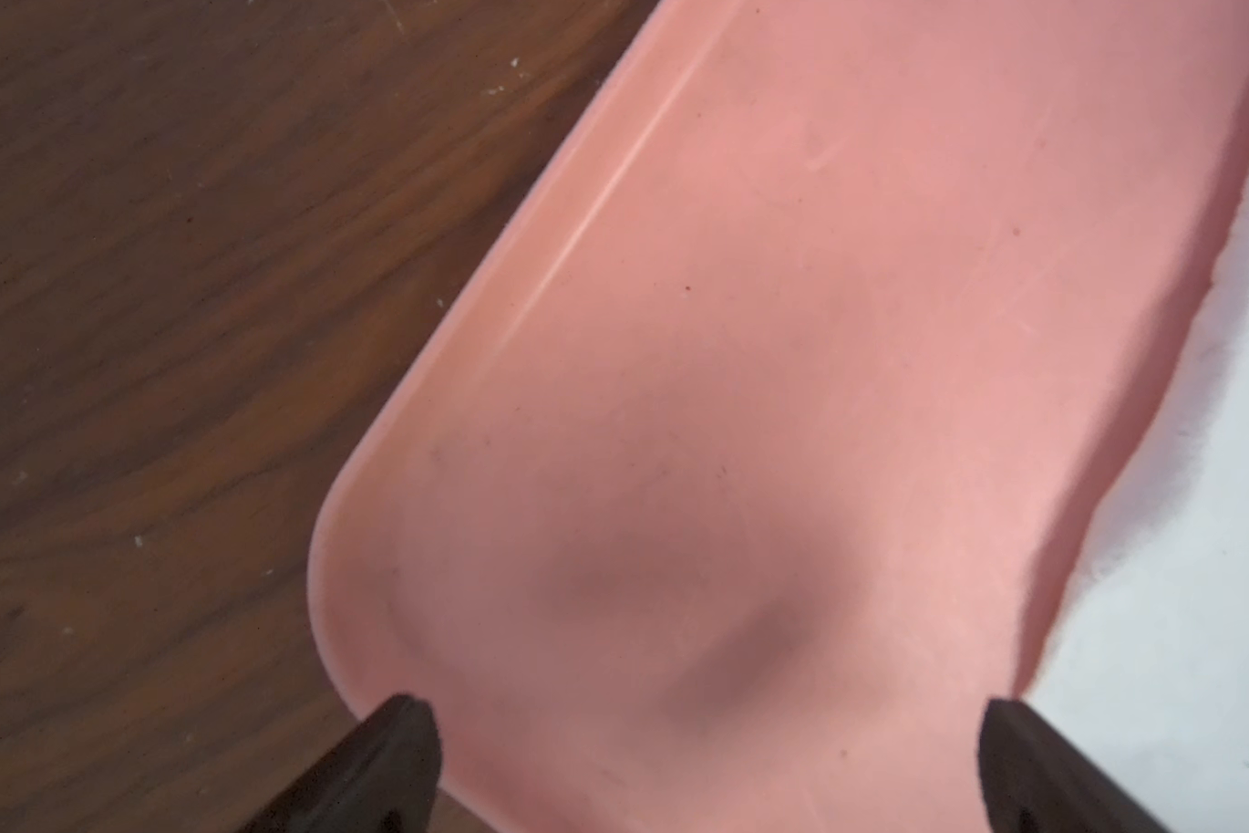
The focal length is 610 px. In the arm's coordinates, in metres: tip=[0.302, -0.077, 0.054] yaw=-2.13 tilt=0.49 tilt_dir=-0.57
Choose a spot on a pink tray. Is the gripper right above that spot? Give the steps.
Pink tray: at (742, 450)
Where the gripper would land: (698, 587)
Error right in the picture ≈ 0.010 m
Error up in the picture ≈ 0.027 m
Picture right, in the arm's axes = (cos(yaw), sin(yaw)) = (cos(-2.13), sin(-2.13)) = (-0.531, -0.848)
Picture up, in the arm's axes = (-sin(yaw), cos(yaw)) = (0.848, -0.531)
Move = error right × picture right + error up × picture up = 0.010 × (-0.531, -0.848) + 0.027 × (0.848, -0.531) = (0.018, -0.023) m
Target = tip + move = (0.302, -0.077) + (0.018, -0.023) = (0.320, -0.100) m
Length of the move = √(0.018² + (-0.023)²) = 0.029 m
Lined up (within 0.02 m)? 0.029 ≥ 0.02, so no
